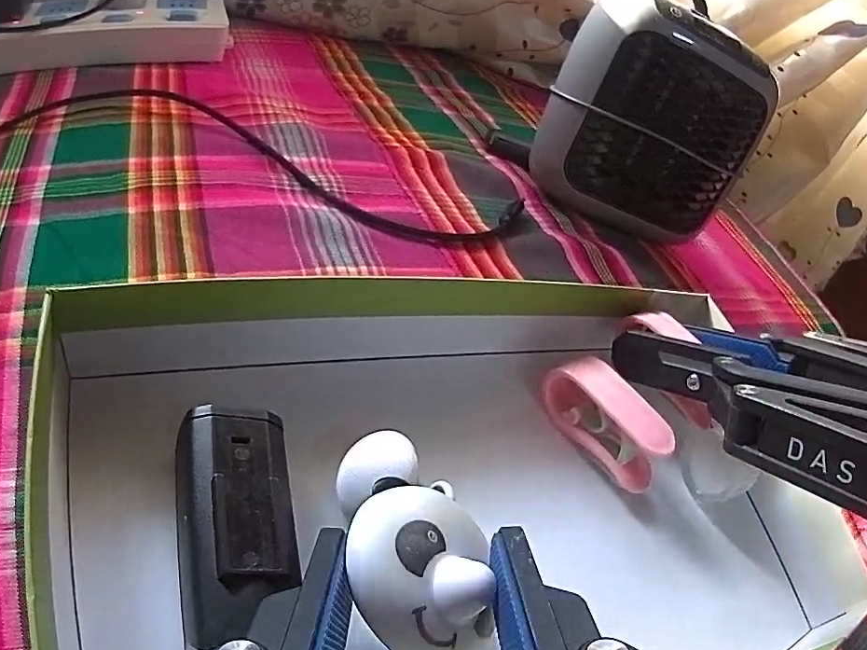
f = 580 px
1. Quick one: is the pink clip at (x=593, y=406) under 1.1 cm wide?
No
